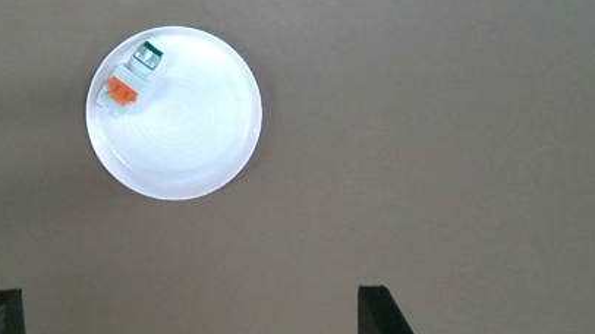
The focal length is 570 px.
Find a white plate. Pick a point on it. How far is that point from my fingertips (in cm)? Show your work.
Where the fingertips would meet: pixel (191, 298), depth ≈ 16.4 cm
White plate: pixel (185, 139), depth ≈ 61.6 cm
Ahead = object depth - fingertip depth = 61.6 - 16.4 = 45.2 cm
Right of the fingertips ≈ -3.6 cm
Down from the fingertips ≈ -0.8 cm
Straight-line distance = √(ahead² + right² + down²) = √(45.2² + (-3.6)² + (-0.8)²) = 45.4 cm
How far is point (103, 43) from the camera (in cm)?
60.3
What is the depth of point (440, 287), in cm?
65.1
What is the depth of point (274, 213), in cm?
63.2
